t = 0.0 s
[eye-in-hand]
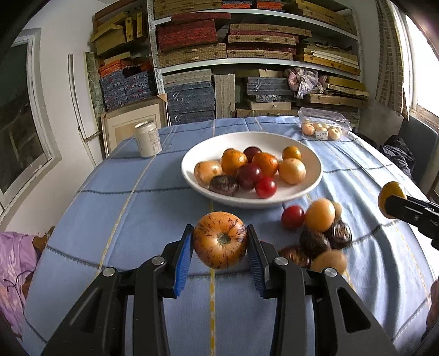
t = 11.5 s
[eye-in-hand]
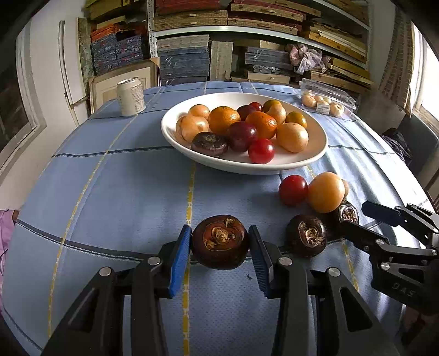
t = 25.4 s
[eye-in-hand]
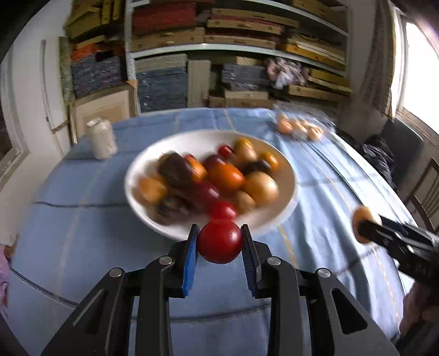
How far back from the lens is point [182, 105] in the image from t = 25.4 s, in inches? Close to 47.1 inches.
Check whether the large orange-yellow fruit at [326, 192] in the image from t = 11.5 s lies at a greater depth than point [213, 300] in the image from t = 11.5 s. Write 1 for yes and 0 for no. 1
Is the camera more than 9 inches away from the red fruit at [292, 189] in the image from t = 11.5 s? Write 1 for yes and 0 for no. 0
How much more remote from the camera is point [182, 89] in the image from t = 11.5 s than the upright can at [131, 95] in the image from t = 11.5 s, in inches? 6.6 inches more distance.
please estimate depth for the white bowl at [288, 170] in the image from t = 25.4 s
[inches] Maybe 9.9 inches.
